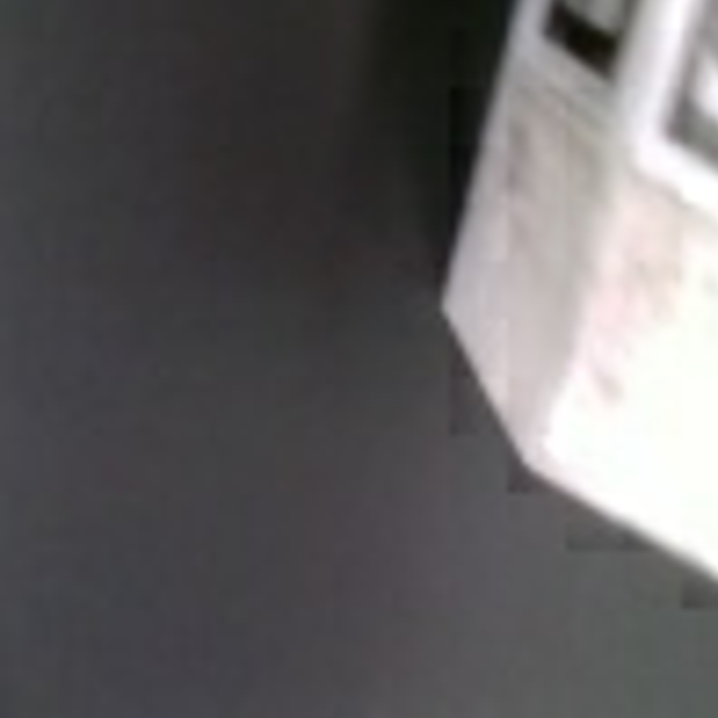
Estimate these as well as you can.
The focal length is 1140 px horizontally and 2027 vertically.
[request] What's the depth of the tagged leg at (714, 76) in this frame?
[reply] 10.9 cm
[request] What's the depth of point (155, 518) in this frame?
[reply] 13.7 cm
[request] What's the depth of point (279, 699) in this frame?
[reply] 14.4 cm
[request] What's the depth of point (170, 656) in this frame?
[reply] 14.0 cm
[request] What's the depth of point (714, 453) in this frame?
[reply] 11.5 cm
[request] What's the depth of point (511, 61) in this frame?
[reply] 13.3 cm
